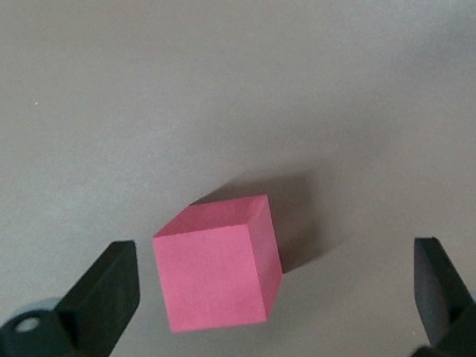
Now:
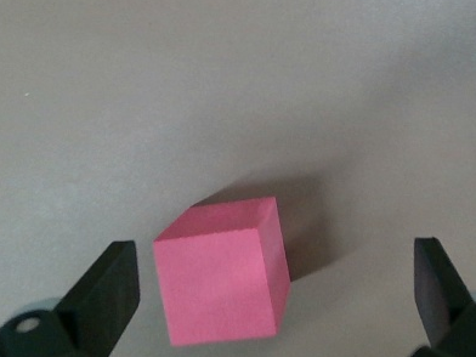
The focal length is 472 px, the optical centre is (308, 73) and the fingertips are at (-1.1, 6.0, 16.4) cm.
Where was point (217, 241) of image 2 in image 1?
[211, 237]
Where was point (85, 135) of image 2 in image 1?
[90, 140]
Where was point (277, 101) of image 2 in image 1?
[268, 105]
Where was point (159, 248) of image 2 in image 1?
[159, 244]
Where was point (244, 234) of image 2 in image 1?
[236, 230]
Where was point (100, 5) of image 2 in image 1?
[100, 19]
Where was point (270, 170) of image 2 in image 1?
[263, 169]
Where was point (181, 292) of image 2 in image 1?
[179, 283]
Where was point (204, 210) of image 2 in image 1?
[201, 208]
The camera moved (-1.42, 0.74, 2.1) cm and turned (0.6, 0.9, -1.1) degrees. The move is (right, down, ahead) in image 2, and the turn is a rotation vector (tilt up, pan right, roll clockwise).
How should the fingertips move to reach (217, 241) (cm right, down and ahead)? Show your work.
Same point in image 1: (211, 237)
Lens distortion: small
With the camera's turn undone = (211, 237) rotated by (-0.6, -0.9, 1.1) degrees = (200, 241)
Disparity in x = 200 - 217 = -17 px
Pixels from centre = 200 - 308 = -108 px
Depth = (focal length * move right - pixels from centre * move ahead) / disparity = (472 * (-1.42) - (-108) * 2.1) / (-17) = (-670.24 - (-226.8)) / (-17) = -443.44 / (-17) = 26.1 cm
Right of the camera = (x - centre x) * depth / focal length = (217 - 308) * 26.1 / 472 = -5.0 cm
Down from the camera = (y - centre y) * depth / focal length = (241 - 73) * 26.1 / 472 = 9.3 cm
Offset = (right, down, depth) - fingertips = (-5.0, 9.3, 26.1) - (-1.1, 6.0, 16.4) = (-3.9, 3.3, 9.7) cm
Is that point where the fingertips would close? no
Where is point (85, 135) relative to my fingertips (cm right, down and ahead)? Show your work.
Same point in image 1: (90, 140)
Lens distortion: small
With the camera's turn undone = (90, 140) rotated by (-0.6, -0.9, 1.1) degrees = (79, 141)
Disparity in x = 79 - 85 = -6 px, too small to triangulate
Depth by eye ~ 31.8 cm
Right of the camera ~ -15.2 cm
Down from the camera ~ 4.2 cm
Offset = (right, down, depth) - fingertips = (-15.2, 4.2, 31.8) - (-1.1, 6.0, 16.4) = (-14.1, -1.8, 15.4) cm
Is that point where the fingertips would close? no
